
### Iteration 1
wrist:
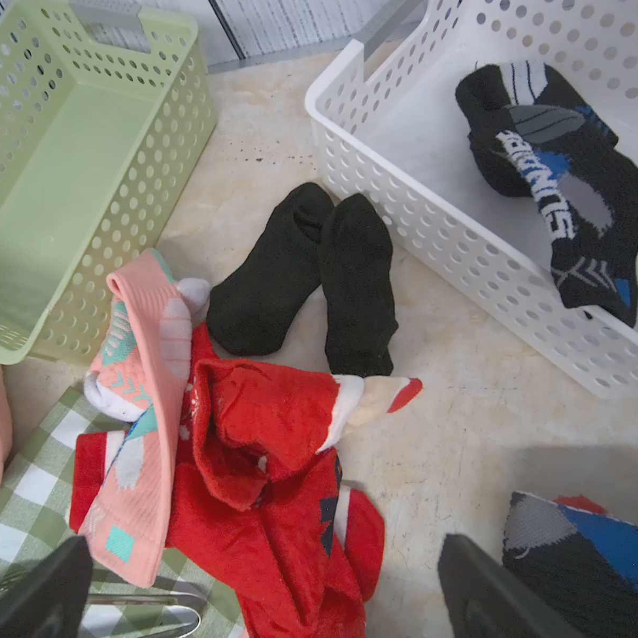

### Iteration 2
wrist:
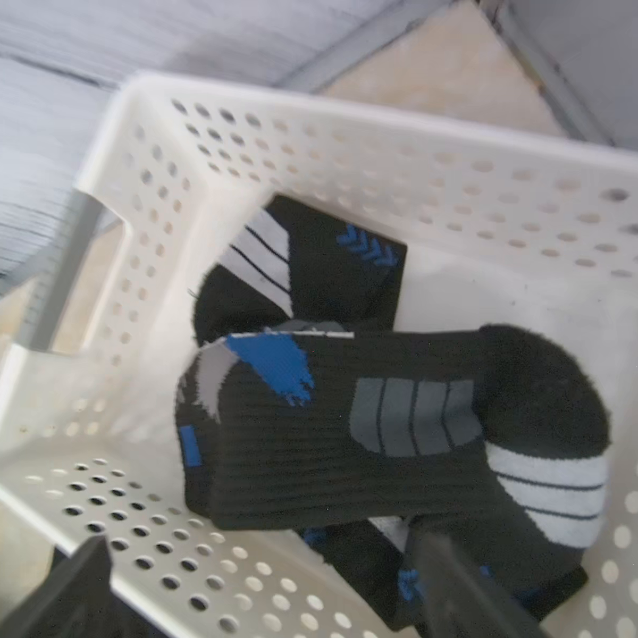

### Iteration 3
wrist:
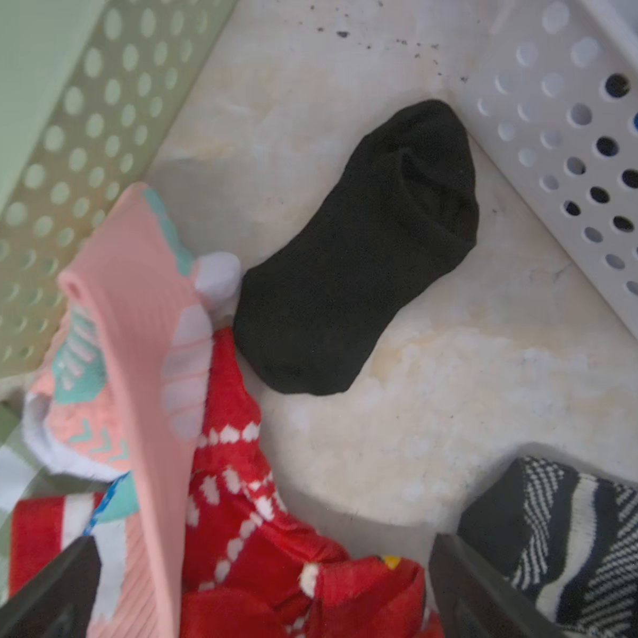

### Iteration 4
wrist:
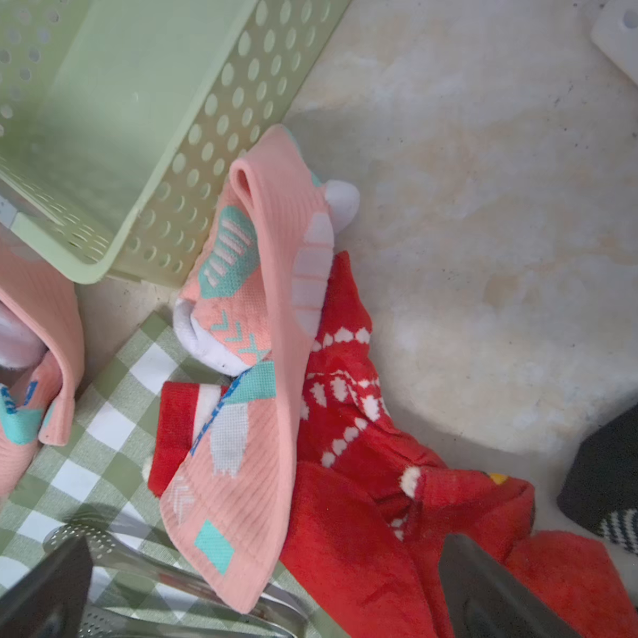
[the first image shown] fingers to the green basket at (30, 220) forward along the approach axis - 32 centimeters
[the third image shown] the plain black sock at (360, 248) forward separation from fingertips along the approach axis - 12 centimeters
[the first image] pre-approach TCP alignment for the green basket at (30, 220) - 25 centimeters to the left, 3 centimeters up
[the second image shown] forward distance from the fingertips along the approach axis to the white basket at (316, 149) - 13 centimeters
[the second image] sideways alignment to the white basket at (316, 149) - 2 centimeters to the right
